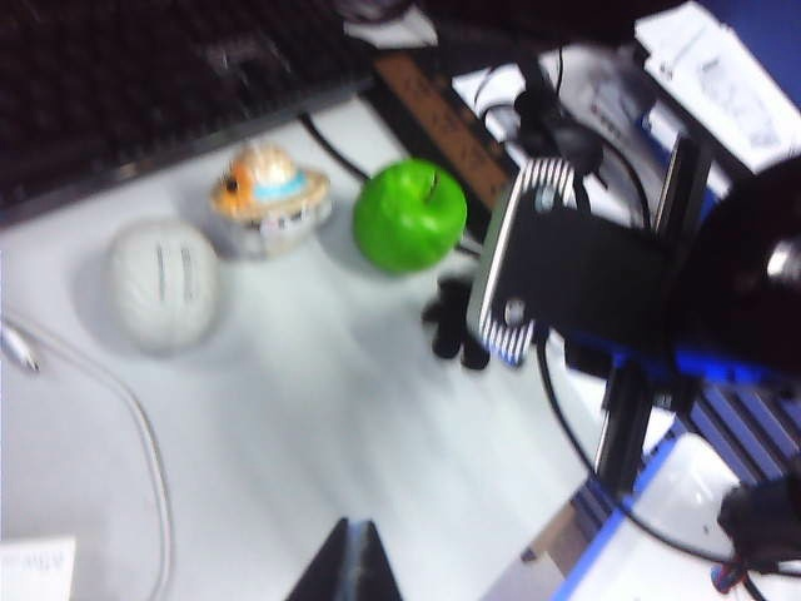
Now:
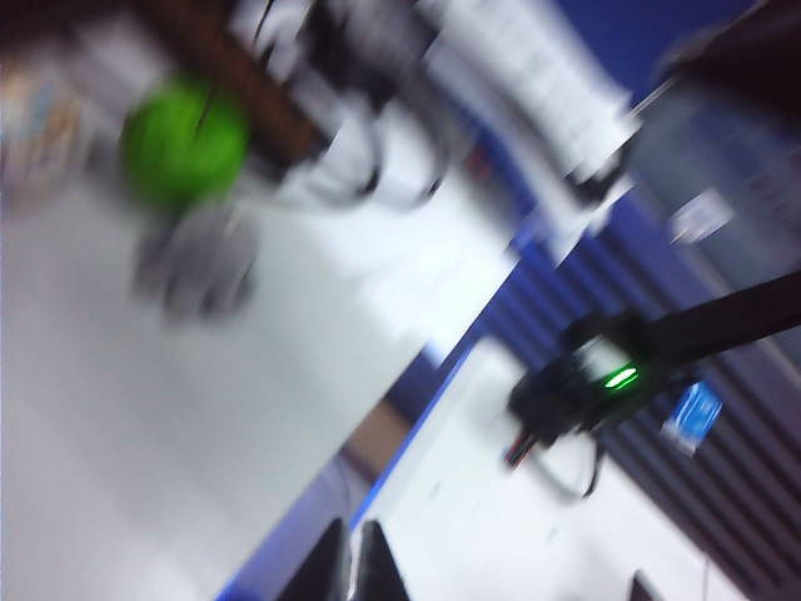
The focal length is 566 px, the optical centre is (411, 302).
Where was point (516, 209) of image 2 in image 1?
hidden
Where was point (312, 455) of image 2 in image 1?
[505, 544]
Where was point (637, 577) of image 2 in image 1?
out of view
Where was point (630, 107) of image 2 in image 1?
out of view
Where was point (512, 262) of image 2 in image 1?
hidden
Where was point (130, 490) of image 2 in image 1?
hidden
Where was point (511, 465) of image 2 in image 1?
[721, 593]
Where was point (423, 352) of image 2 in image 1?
hidden
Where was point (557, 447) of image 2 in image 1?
[774, 577]
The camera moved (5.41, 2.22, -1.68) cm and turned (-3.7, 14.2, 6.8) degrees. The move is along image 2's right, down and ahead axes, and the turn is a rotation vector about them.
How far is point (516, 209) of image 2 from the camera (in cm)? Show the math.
In image 1: hidden, so can't triangulate
Depth by eye ≈ 73.9 cm
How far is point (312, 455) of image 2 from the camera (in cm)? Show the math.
In image 1: (505, 544)
Lens distortion: small
Without the rotation = (505, 544) rotated by (3.7, -14.2, -6.8) degrees = (388, 494)
Disparity in x = 388 − 312 = 76 px
Pixels from centre = 388 − 411 = -23 px
Depth = (focal length × move right − pixels from centre × move ahead) ÷ disparity = (566 × 5.41 − (-23) × (-1.68)) ÷ 76 = (3062.06 − 38.64) ÷ 76 = 3023.42 ÷ 76 = 39.8 cm
